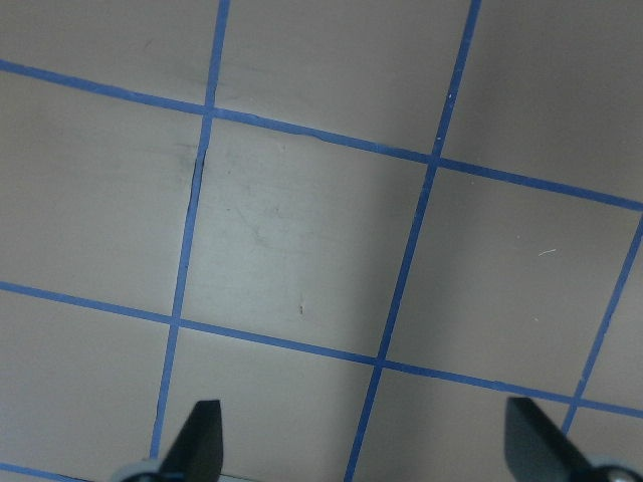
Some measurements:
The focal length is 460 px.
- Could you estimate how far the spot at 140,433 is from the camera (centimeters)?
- 56.5 centimeters
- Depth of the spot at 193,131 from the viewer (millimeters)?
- 485 millimeters
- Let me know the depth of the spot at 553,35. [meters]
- 0.464 meters
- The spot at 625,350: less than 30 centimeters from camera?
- No
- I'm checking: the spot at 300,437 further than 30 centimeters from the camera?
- Yes
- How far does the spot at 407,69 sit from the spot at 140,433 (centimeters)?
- 52.1 centimeters
